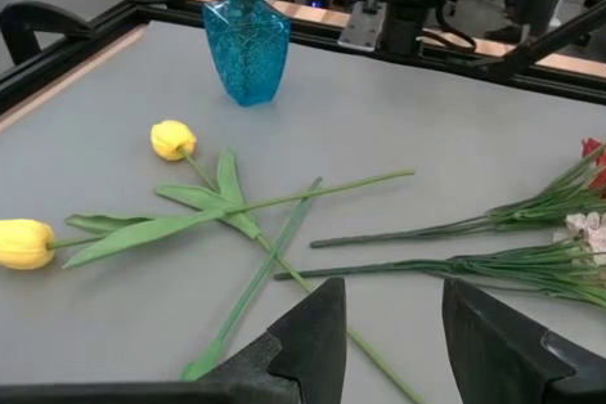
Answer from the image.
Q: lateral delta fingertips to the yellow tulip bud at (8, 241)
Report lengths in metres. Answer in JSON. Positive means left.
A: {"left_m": 0.230}
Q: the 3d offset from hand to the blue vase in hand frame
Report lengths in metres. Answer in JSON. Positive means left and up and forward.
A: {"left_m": 0.118, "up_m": 0.100, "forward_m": 0.349}
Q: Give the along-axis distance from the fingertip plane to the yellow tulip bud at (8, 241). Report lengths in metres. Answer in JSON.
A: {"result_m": 0.143}
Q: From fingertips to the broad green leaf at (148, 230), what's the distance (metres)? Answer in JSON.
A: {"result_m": 0.240}
